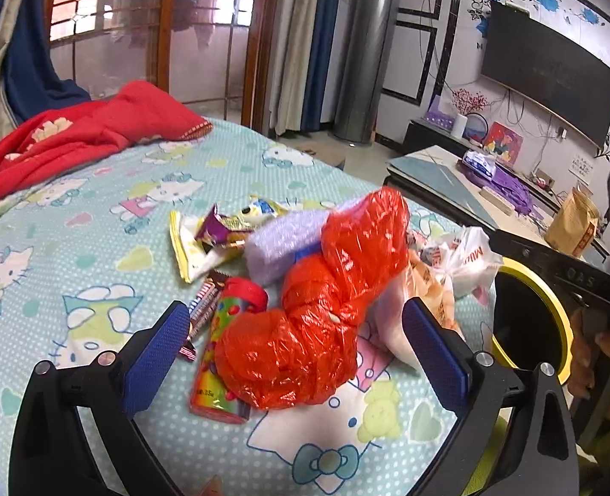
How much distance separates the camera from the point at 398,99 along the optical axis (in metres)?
2.090

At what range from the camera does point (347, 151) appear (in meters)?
2.109

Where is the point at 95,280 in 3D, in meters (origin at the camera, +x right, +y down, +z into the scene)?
(-0.179, 0.031, 0.172)

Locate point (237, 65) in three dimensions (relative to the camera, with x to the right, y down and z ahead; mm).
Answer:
(-504, -1395, 1615)

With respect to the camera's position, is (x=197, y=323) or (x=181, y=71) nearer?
(x=197, y=323)

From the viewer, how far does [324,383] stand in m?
0.115

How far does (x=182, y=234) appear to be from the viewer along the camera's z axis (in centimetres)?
20.1

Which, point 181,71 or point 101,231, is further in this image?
point 181,71

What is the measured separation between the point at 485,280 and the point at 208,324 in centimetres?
24.7

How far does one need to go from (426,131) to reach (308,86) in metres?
0.996

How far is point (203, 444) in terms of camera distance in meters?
0.109

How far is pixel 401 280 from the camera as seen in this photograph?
152mm

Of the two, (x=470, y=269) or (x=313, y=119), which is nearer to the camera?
(x=470, y=269)

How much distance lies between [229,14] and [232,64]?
42.7cm

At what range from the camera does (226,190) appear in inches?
12.22

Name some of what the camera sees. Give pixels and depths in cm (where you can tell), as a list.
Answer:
- red blanket (58, 141)
- Hello Kitty bedspread (80, 269): 17.4 cm
- brown paper bag (570, 222)
- purple foam net (284, 243)
- crumpled red plastic bag (319, 312): 12.7 cm
- colourful candy tube (211, 387): 11.5 cm

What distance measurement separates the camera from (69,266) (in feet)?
0.564

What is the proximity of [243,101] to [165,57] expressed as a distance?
802 millimetres
